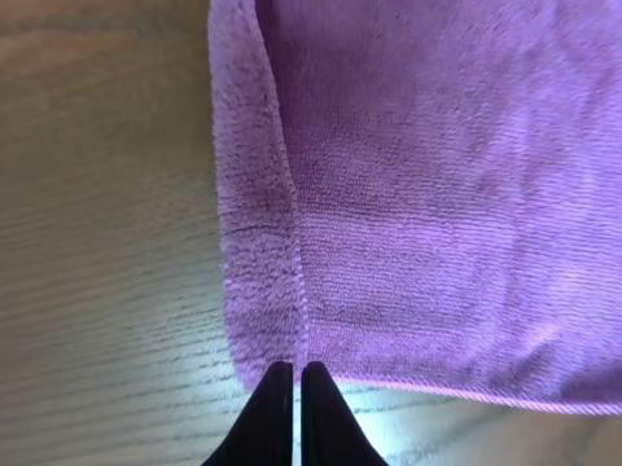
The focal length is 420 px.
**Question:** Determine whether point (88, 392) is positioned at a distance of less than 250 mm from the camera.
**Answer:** yes

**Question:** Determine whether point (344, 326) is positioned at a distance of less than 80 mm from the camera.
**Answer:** no

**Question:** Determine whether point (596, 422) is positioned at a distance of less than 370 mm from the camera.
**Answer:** yes

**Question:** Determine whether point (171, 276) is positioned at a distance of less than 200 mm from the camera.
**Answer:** yes

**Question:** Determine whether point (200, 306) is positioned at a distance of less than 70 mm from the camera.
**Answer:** no

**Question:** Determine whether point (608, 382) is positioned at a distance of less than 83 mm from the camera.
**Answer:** no

